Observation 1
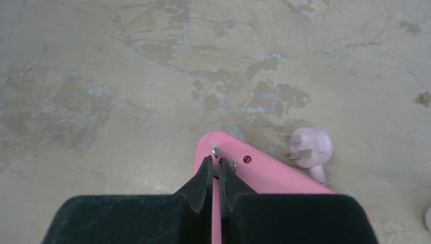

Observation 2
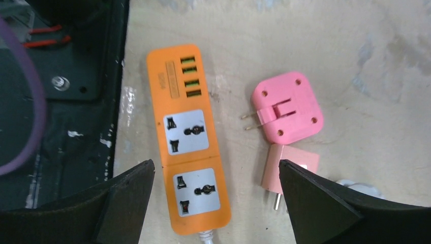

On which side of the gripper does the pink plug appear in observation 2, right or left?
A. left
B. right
B. right
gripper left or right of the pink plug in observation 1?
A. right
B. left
B. left
